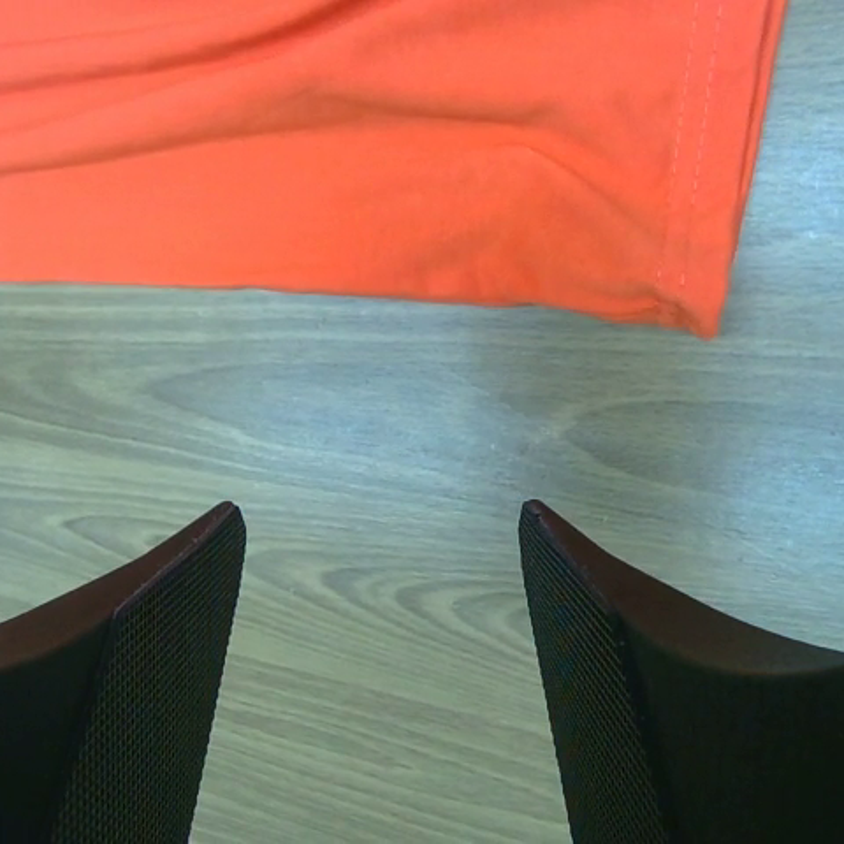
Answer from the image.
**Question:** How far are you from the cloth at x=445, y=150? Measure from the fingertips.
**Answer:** approx. 0.117 meters

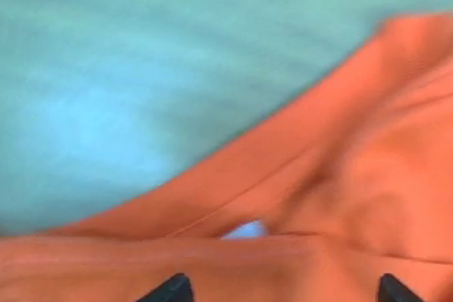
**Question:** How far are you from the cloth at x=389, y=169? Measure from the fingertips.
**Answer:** approx. 0.075 meters

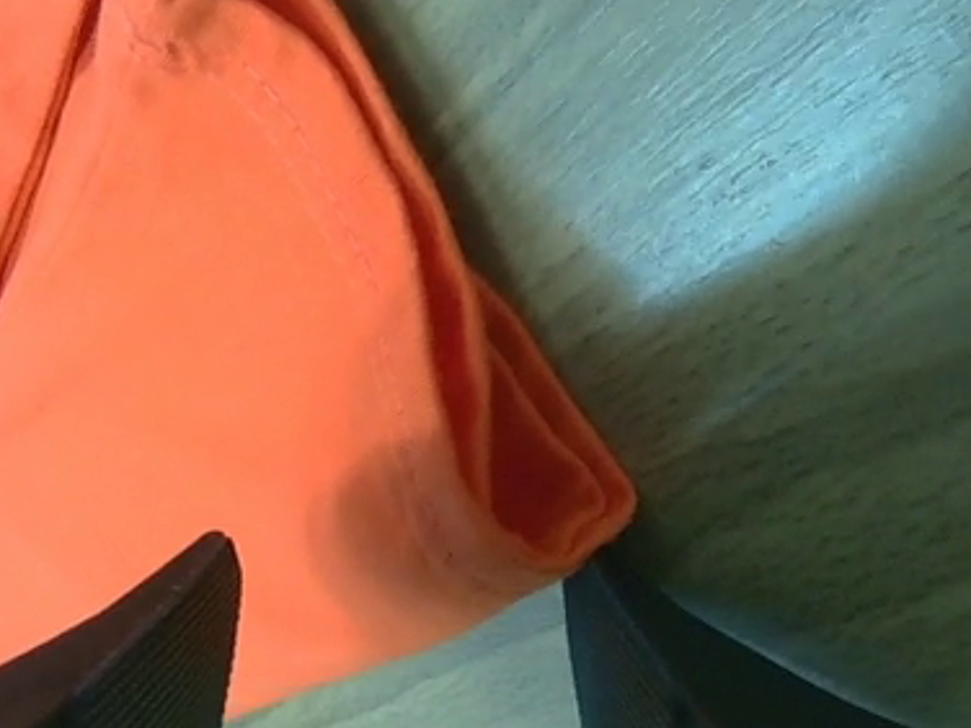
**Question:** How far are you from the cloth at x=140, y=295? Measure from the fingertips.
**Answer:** approx. 0.076 meters

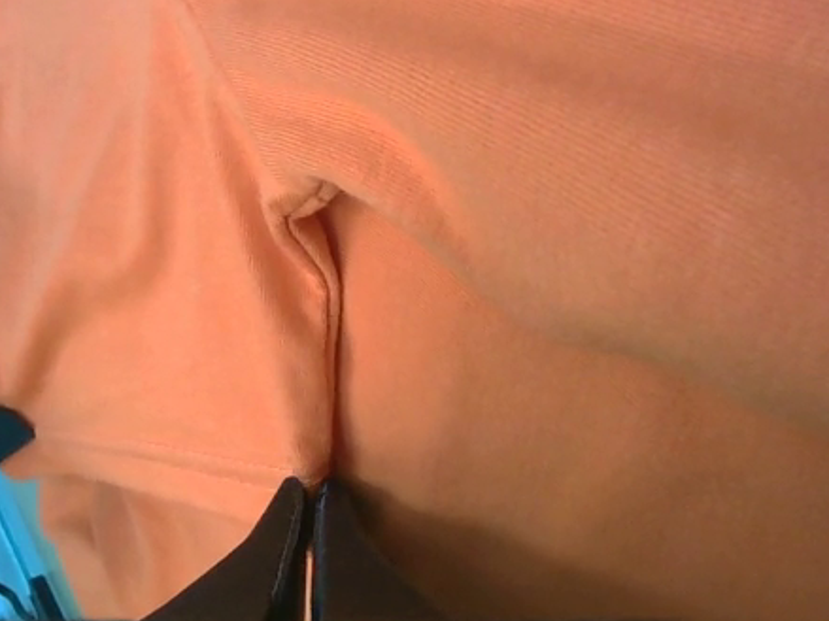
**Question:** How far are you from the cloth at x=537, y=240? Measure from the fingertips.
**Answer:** approx. 0.081 meters

